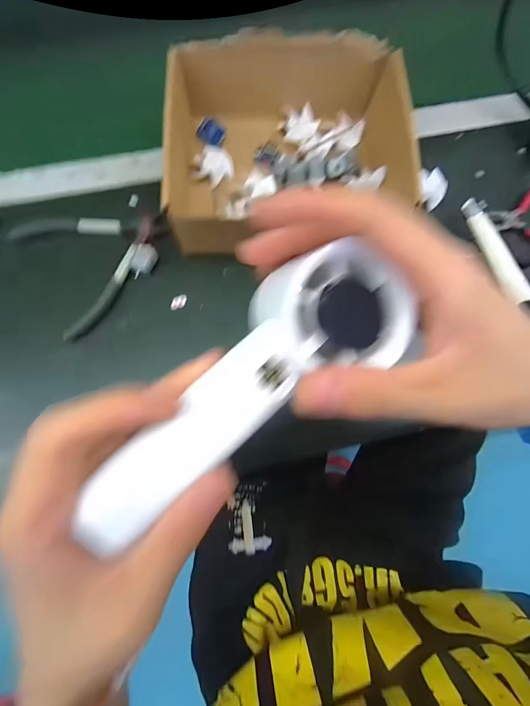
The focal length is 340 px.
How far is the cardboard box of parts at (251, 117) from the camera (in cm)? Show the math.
Opposite edges: (161, 141), (418, 141)
True size ≈ 25.2 cm
Size in pixels = 418 − 161 = 257 px
Distance = focal length × true size ÷ size in pixels = 340 × 25.2 ÷ 257 = 33.3 cm
